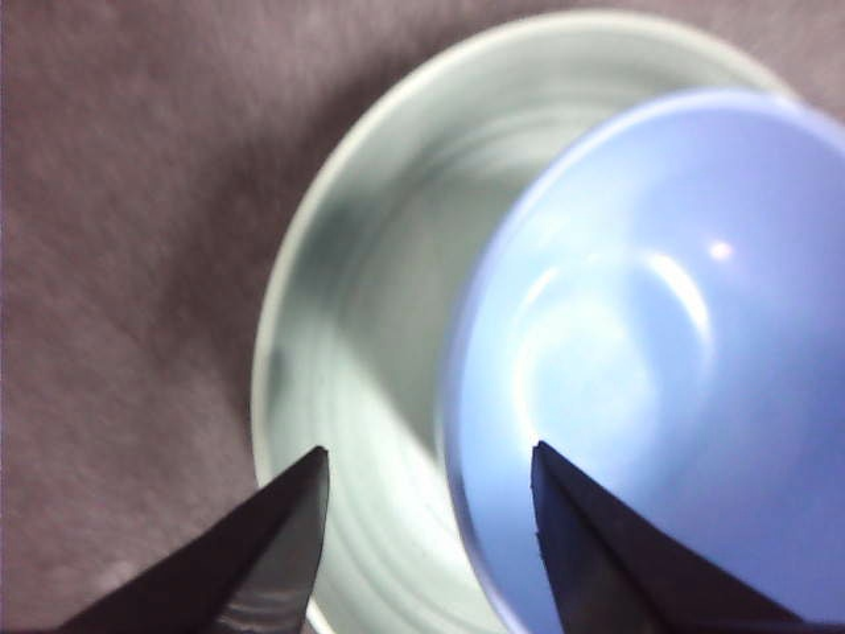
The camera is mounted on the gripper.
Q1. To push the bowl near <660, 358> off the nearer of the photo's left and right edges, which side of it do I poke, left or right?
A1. Left

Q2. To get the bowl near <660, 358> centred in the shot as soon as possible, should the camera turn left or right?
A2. Right

